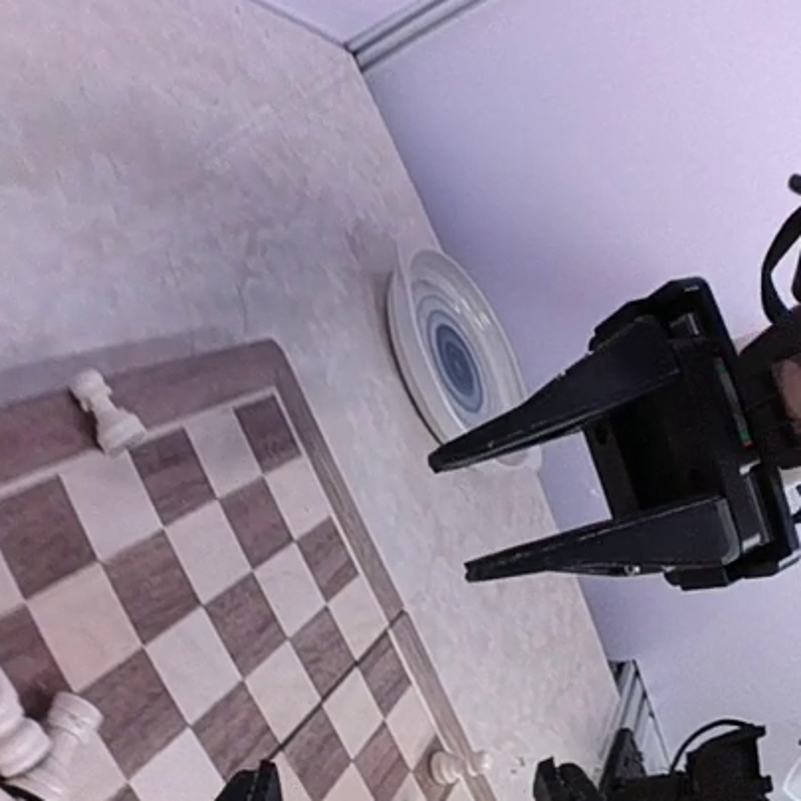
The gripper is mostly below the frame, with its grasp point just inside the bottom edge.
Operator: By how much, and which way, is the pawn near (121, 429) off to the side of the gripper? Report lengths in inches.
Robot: Close to 3.5 inches to the left.
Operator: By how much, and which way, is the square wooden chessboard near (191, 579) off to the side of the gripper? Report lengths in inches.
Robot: Close to 2.8 inches to the left.
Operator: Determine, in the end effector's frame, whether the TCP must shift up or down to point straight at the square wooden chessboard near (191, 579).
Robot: It's down in the gripper's frame.
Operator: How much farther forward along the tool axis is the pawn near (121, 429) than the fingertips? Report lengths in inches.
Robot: 5.1 inches more.
